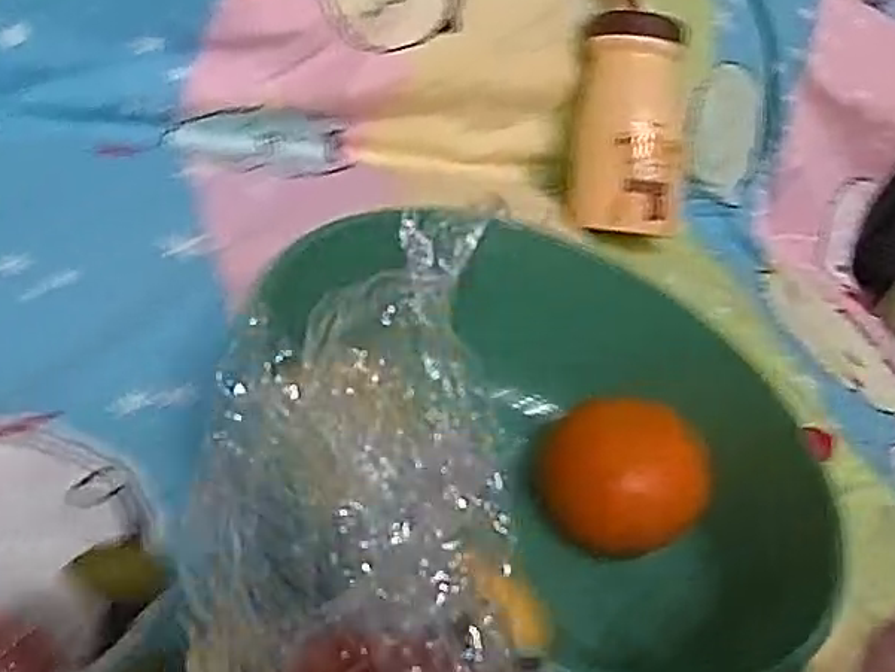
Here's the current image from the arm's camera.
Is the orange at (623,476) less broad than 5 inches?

yep

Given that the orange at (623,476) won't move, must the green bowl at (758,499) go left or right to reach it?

left

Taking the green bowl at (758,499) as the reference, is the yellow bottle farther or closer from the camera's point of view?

farther

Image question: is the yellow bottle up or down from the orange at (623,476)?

up

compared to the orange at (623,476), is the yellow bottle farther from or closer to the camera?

farther

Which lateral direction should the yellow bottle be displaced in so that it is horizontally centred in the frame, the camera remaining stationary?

left

